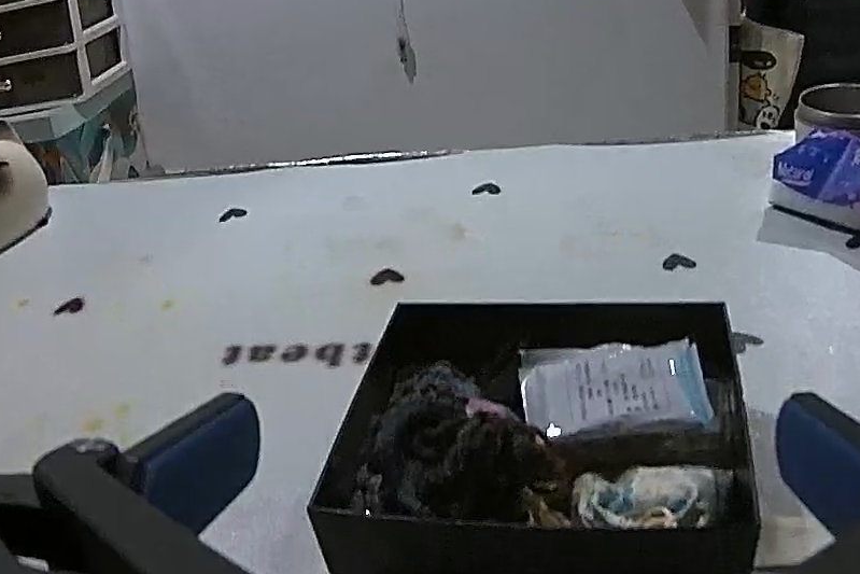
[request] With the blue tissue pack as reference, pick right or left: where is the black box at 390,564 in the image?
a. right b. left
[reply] b.
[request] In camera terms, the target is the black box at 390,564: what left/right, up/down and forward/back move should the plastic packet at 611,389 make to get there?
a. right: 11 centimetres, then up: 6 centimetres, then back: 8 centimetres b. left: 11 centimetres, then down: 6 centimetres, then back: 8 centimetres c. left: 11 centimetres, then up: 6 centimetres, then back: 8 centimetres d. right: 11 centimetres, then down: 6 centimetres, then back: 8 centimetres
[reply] b.
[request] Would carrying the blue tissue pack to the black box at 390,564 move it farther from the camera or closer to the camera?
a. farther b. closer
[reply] b.
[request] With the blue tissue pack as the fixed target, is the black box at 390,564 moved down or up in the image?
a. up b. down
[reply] a.
